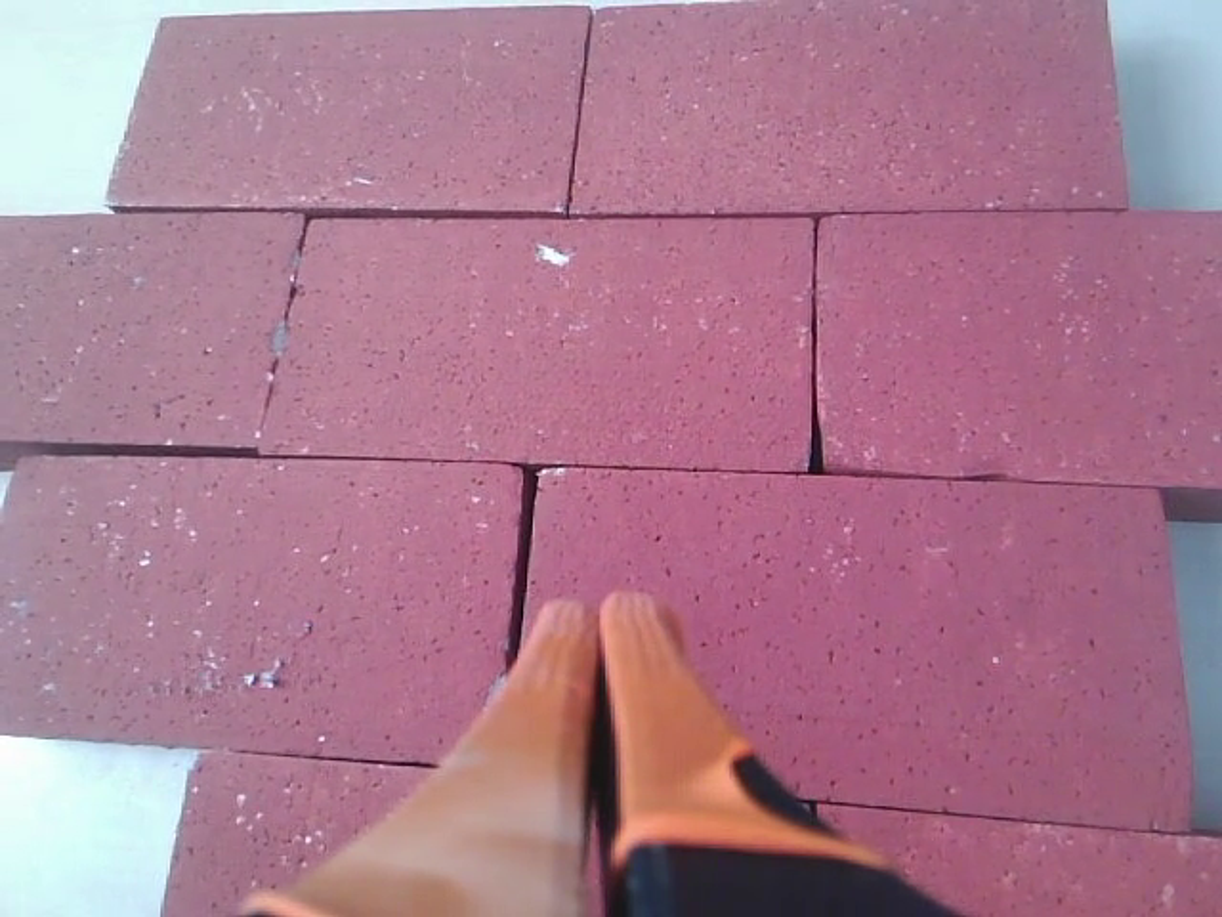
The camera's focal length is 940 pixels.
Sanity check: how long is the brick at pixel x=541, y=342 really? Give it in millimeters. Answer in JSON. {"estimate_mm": 233}
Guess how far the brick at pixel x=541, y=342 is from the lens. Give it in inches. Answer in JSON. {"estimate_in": 16.3}
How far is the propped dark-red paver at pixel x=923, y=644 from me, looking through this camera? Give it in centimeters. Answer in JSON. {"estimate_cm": 34.8}
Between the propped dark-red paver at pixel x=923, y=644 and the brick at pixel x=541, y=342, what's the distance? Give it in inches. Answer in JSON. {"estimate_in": 7.8}
